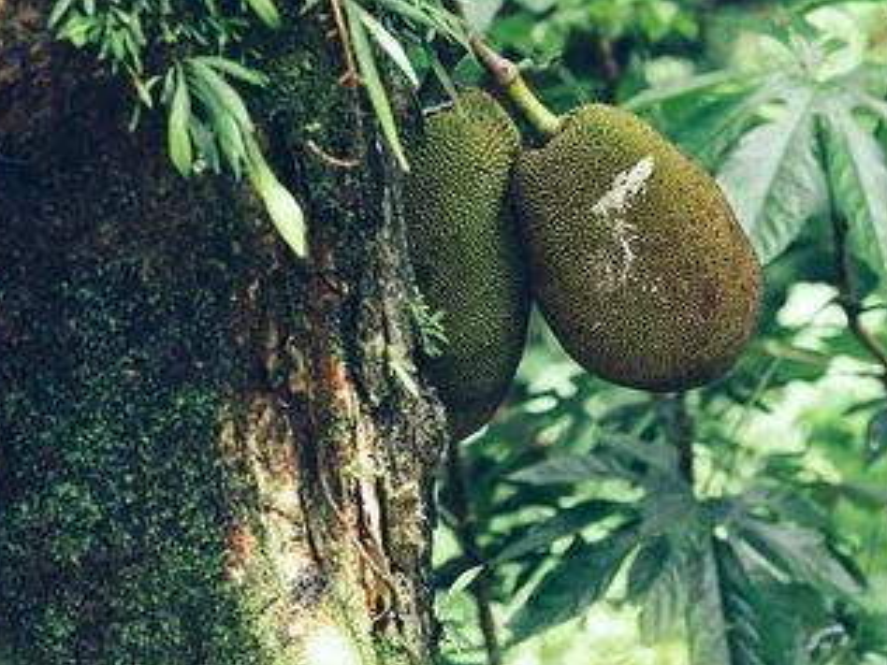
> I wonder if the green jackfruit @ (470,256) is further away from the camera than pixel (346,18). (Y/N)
Y.
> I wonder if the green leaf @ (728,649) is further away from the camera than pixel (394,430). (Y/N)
Y.
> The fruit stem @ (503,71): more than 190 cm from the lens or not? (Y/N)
Y.
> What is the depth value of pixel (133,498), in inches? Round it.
Somewhere near 80 in.
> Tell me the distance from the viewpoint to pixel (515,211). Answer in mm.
Somewhere near 2529 mm.
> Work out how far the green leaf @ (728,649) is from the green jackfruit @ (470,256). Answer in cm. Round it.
Looks like 59 cm.
